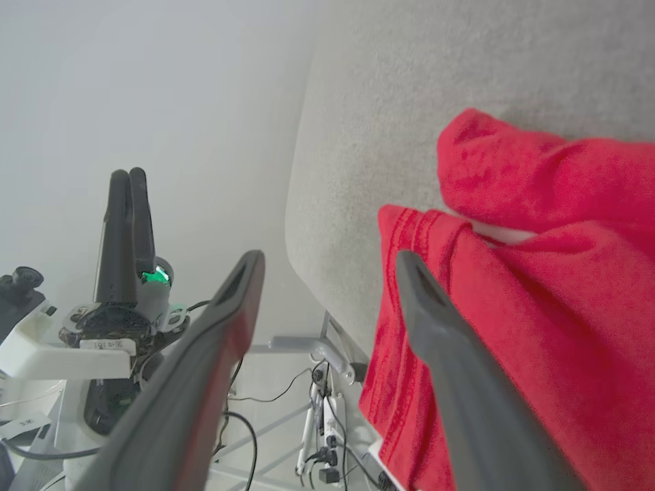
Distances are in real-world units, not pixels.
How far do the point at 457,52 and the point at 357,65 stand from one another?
0.152 metres

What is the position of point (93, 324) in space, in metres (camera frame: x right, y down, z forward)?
(-0.144, 0.049, 0.201)

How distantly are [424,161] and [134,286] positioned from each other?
200 millimetres

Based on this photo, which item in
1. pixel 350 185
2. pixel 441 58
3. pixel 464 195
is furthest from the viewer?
pixel 350 185

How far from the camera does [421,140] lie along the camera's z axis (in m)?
0.214

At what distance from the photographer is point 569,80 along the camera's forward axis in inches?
5.02

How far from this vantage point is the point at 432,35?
211 mm

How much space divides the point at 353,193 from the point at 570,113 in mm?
190

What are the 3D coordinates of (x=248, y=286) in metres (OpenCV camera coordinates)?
(-0.021, 0.011, 0.089)

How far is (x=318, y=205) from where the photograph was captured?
39.9cm

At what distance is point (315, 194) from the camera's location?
0.412 metres

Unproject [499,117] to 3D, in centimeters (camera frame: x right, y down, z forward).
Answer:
(8.3, -6.2, 15.9)

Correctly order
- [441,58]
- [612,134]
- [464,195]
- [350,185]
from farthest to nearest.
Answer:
1. [350,185]
2. [441,58]
3. [464,195]
4. [612,134]

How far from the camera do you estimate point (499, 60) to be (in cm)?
16.0

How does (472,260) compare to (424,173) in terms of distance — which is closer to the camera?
(472,260)

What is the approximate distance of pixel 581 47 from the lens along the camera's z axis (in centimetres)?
12.4

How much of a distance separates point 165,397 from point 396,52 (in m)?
0.272

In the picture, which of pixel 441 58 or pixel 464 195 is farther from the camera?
pixel 441 58

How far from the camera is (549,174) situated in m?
0.122

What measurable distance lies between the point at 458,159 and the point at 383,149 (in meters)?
0.115

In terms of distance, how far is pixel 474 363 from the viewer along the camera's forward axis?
6.8cm

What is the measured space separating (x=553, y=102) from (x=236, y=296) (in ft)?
0.475
